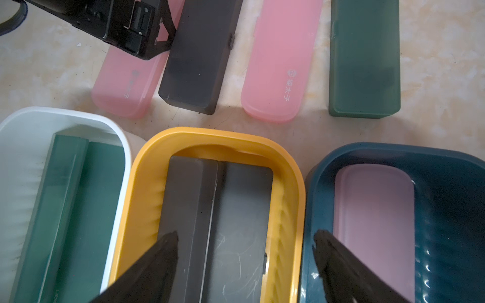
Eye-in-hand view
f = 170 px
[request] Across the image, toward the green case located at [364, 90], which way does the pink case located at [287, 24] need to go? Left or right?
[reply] right
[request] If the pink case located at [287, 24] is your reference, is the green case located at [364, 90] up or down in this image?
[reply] down
